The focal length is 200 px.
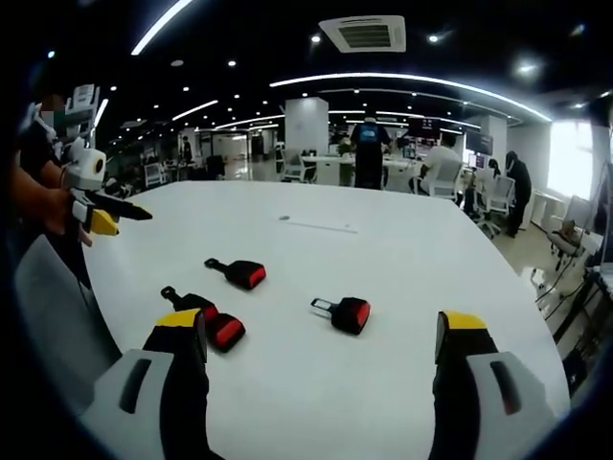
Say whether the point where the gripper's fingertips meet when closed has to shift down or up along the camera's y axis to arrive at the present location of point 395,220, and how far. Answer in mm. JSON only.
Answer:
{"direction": "up", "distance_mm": 90}

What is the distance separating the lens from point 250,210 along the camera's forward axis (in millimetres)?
857

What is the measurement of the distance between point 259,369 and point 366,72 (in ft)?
19.182

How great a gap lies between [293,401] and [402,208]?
3.224 ft

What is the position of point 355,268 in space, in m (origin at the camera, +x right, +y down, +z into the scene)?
(0.100, 0.095, 0.454)

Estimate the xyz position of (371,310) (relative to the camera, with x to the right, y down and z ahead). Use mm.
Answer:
(104, 146, 328)

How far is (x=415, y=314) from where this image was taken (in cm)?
30.7

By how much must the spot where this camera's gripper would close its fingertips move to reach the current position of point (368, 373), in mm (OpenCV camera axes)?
(70, 131, 84)

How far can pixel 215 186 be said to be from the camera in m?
1.370

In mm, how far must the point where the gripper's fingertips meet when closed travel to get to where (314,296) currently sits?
246

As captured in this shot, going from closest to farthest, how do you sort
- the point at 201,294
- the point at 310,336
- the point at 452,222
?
the point at 310,336
the point at 201,294
the point at 452,222

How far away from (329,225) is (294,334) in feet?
1.546

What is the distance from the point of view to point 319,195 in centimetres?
112.4

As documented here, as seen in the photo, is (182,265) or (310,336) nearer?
(310,336)

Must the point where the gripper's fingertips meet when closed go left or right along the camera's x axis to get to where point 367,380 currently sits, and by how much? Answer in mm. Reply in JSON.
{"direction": "right", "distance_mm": 67}

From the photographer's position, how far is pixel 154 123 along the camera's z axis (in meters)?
4.181

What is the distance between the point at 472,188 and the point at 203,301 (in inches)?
154.09

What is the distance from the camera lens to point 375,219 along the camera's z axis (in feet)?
2.568

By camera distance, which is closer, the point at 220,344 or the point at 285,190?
the point at 220,344

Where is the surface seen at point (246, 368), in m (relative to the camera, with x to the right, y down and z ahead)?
(-0.087, 0.186, 0.210)

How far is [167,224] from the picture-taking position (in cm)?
69.0

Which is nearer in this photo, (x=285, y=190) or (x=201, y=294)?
(x=201, y=294)

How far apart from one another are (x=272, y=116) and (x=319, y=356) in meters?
7.030

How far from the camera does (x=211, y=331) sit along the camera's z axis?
230 mm

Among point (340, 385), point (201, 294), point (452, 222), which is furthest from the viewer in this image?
point (452, 222)

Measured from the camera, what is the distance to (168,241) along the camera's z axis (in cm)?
54.5

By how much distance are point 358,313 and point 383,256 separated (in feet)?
0.873
